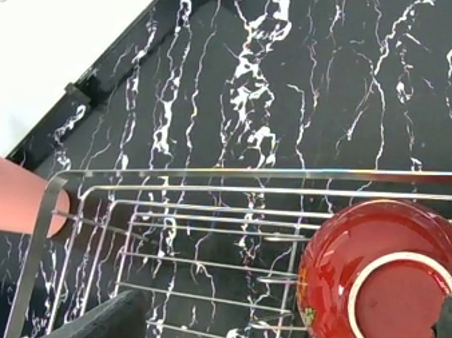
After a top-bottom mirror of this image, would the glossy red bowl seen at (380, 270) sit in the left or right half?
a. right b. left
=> a.
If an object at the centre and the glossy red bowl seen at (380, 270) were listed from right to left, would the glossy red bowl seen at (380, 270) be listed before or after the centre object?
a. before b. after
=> a.
